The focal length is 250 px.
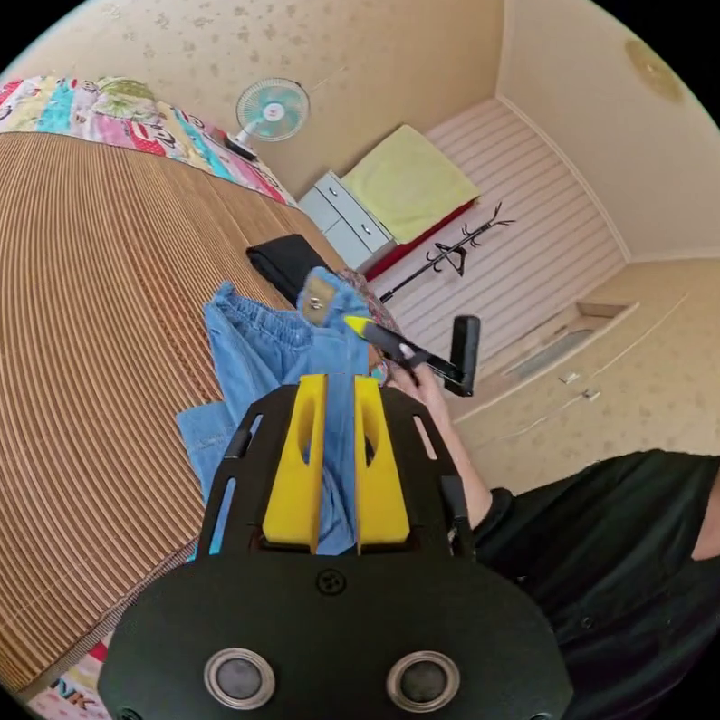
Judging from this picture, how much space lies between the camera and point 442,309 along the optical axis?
2476 millimetres

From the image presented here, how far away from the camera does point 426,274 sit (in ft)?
7.904

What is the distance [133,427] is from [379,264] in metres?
2.418

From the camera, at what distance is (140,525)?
122mm

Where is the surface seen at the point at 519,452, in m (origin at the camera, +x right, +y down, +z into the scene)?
(0.750, 0.409, 1.006)

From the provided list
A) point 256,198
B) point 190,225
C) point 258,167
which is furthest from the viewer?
point 258,167

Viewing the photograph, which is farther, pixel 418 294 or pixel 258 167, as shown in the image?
pixel 418 294

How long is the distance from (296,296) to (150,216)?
343 millimetres

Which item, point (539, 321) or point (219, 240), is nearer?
point (219, 240)

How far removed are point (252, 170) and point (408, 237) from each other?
1.425 m

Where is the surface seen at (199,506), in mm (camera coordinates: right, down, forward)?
(-143, 129, 175)

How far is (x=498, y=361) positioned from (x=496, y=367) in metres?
0.060

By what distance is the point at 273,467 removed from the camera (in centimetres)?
7.3

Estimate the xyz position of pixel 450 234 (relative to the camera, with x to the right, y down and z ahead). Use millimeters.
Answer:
(872, -1210, 2217)

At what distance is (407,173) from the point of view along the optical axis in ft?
6.124

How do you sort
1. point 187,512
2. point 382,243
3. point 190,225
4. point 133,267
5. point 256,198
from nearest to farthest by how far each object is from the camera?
1. point 187,512
2. point 133,267
3. point 190,225
4. point 256,198
5. point 382,243

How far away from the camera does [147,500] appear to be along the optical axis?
13.9 centimetres

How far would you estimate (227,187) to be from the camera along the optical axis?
64.9 cm

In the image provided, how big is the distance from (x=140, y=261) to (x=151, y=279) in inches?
1.50

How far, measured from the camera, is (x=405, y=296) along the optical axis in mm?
2522

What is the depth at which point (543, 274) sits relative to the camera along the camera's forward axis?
214.1 cm

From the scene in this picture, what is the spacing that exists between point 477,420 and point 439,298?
1.335 meters

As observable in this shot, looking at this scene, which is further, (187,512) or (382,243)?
(382,243)
